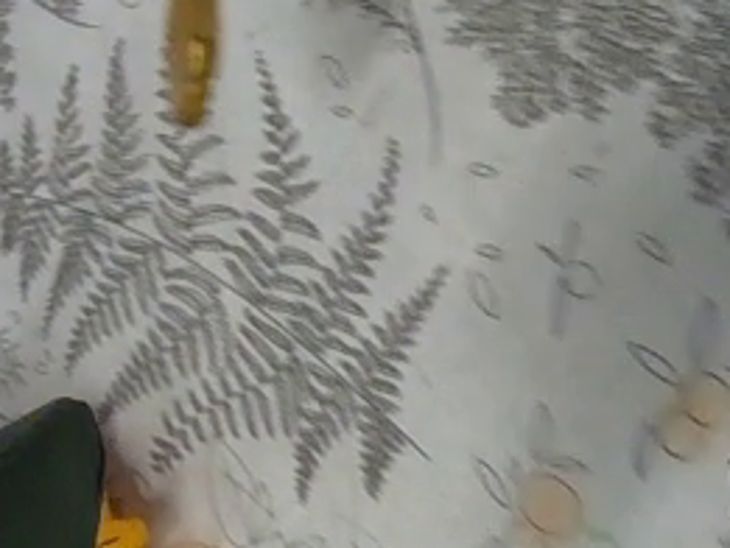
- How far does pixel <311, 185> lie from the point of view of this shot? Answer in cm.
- Maybe 25.7 cm.
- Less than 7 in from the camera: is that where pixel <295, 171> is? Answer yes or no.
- no
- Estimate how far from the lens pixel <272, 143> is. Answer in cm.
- Approximately 26.4 cm.
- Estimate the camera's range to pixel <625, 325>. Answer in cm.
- It's about 21.1 cm away.
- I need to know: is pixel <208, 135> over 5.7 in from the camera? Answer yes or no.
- yes
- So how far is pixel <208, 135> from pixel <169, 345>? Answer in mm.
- Looks like 49 mm.
